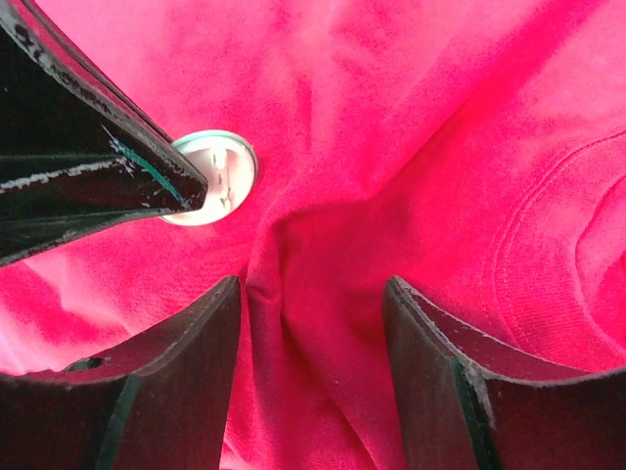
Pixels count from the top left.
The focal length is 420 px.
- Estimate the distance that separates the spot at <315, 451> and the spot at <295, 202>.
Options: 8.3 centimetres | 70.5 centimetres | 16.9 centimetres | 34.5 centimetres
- 8.3 centimetres
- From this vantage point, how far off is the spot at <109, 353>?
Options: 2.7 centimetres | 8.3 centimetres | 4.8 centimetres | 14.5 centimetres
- 8.3 centimetres
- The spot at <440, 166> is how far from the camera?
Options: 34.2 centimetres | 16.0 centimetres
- 16.0 centimetres
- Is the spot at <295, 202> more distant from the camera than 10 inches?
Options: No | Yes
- No
